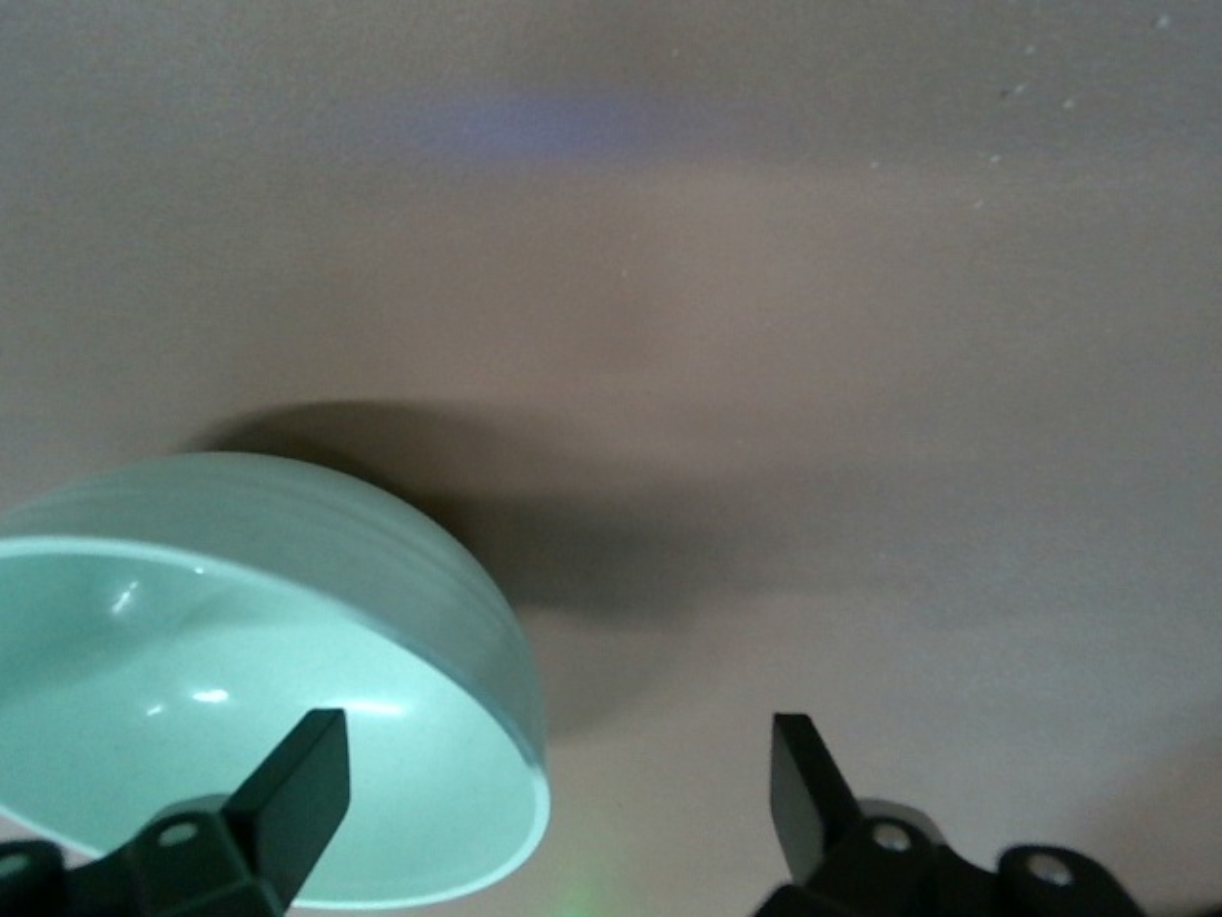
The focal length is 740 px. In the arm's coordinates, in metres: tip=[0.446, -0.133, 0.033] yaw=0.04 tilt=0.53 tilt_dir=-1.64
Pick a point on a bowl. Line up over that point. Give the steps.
Bowl: pixel (268, 671)
Spot straight below the gripper: (583, 590)
Gap right in the image ≈ -0.089 m
Gap up in the image ≈ -0.023 m
Image right, in the arm's axes = (cos(yaw), sin(yaw)) = (cos(0.04), sin(0.04)) = (0.999, 0.040)
Image up, in the arm's axes = (-sin(yaw), cos(yaw)) = (-0.040, 0.999)
Move = gap right × image right + gap up × image up = -0.089 × (0.999, 0.040) + (-0.023) × (-0.040, 0.999) = (-0.088, -0.027) m
Goal = tip + move = (0.446, -0.133) + (-0.088, -0.027) = (0.358, -0.160) m
Distance to move = √((-0.088)² + (-0.027)²) = 0.092 m
Already lined up (within 0.02 m)? 0.092 ≥ 0.02, so no
